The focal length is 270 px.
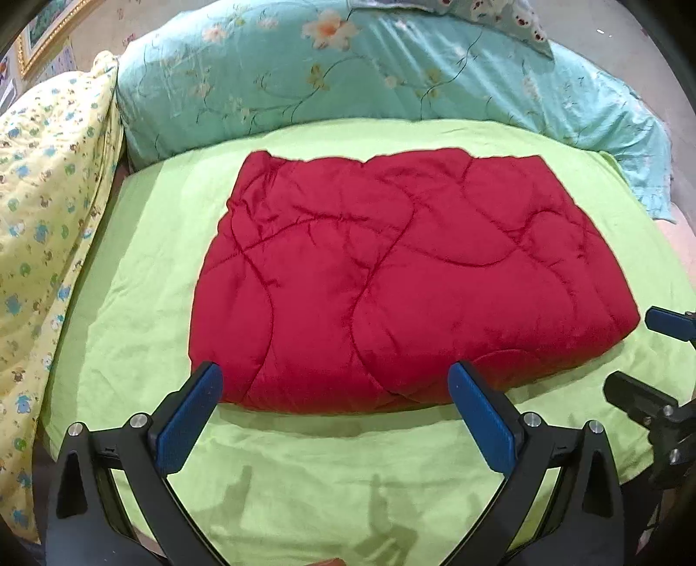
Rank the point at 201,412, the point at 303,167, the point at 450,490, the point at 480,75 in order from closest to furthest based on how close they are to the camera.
the point at 201,412, the point at 450,490, the point at 303,167, the point at 480,75

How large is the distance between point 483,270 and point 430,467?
178mm

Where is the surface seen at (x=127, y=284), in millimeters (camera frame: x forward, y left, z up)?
(341, 340, 2)

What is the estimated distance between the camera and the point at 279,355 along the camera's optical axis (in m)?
0.182

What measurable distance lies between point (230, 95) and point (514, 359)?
65.1cm

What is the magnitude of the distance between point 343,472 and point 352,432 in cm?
3.9

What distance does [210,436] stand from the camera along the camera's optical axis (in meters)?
0.215

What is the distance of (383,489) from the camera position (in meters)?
0.182

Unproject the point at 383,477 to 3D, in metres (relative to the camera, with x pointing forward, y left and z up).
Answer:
(0.189, -0.041, -0.169)

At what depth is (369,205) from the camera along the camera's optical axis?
248 mm

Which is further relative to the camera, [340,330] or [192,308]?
[192,308]

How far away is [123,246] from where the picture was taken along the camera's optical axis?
1.284ft

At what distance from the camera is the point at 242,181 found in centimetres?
29.0

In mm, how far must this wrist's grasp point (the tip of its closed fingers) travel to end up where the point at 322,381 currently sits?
57

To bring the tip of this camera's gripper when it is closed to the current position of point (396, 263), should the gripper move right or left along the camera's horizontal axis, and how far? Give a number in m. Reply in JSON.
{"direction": "right", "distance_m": 0.049}

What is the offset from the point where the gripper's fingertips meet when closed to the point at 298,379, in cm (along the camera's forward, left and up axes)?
(4.8, 2.6, -3.1)

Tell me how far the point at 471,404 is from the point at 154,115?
0.753m

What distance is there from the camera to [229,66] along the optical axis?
1.265 ft

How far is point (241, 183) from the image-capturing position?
29.0 centimetres

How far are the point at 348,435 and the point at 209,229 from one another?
35.4 centimetres

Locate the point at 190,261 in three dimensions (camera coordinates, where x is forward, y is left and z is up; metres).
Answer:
(0.353, 0.215, 0.035)

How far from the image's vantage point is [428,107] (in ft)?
1.606

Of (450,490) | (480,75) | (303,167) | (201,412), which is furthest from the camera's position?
(480,75)

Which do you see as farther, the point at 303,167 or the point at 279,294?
the point at 303,167

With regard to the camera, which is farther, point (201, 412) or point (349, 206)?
point (349, 206)

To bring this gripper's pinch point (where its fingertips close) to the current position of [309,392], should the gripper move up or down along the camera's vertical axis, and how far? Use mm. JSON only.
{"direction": "down", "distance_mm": 42}

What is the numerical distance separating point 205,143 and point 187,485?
0.663 m
